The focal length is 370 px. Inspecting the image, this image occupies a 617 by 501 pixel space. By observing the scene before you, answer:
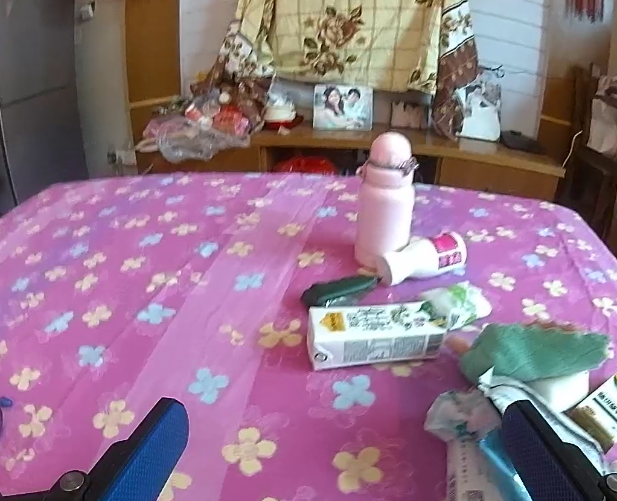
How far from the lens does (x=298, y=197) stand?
702mm

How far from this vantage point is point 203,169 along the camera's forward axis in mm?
1481

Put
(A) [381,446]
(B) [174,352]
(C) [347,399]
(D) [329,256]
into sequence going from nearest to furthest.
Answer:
1. (A) [381,446]
2. (C) [347,399]
3. (B) [174,352]
4. (D) [329,256]

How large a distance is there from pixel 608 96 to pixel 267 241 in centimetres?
150.9

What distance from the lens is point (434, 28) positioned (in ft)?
4.033

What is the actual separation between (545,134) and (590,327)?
4.997 feet

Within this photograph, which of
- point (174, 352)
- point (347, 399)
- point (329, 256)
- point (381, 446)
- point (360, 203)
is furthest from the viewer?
point (329, 256)

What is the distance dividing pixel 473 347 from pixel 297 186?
1.753 ft

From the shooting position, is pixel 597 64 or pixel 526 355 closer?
pixel 526 355

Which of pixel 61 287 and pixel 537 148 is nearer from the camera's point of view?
pixel 61 287

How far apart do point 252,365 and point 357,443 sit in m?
0.124

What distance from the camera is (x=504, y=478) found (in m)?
0.169

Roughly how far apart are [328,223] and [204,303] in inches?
10.09

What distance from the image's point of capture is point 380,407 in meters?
0.280

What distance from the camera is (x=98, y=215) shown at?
687mm

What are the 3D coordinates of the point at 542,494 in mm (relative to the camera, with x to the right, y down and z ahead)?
(59, 61, 65)

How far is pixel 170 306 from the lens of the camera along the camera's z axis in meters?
0.410

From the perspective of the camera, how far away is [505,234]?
0.568 meters

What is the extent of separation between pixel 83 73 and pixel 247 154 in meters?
1.322

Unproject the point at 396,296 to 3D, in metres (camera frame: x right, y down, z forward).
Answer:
(0.100, 0.052, 0.414)

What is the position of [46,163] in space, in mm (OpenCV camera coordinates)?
(-1249, -458, 1417)

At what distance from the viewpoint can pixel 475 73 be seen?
1.318 m

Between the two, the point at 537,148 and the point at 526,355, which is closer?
the point at 526,355
